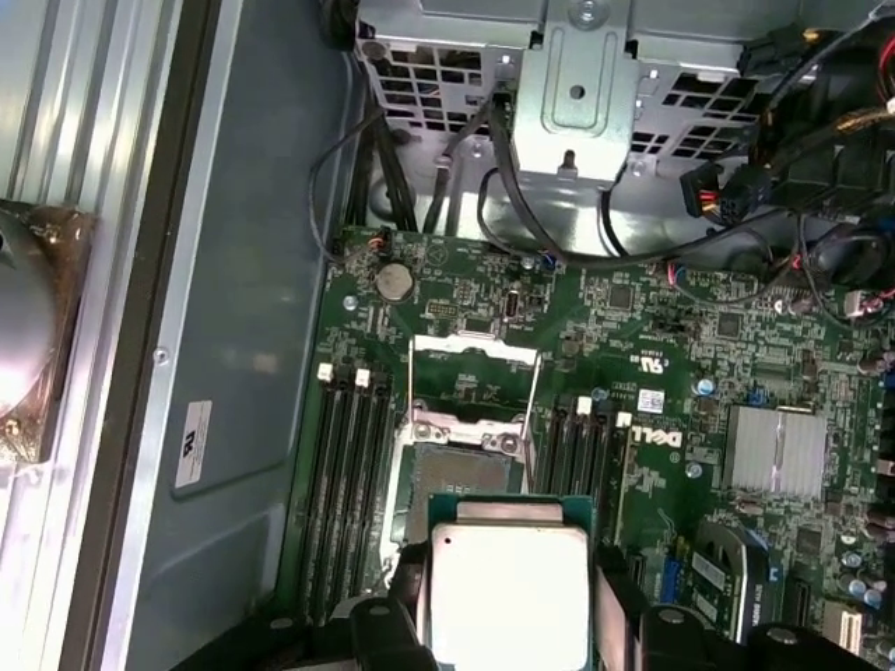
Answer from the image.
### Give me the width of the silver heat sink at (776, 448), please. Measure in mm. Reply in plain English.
Close to 47 mm.

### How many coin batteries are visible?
Just one.

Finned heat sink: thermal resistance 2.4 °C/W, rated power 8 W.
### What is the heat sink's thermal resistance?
The heat sink's thermal resistance is 2.4 °C/W.

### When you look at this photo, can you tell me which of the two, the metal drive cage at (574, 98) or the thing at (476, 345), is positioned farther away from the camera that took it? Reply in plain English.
The thing at (476, 345) is farther.

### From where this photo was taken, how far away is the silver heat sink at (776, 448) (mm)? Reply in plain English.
278 mm from the camera.

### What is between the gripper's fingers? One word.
Processor

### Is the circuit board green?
Yes, it's green.

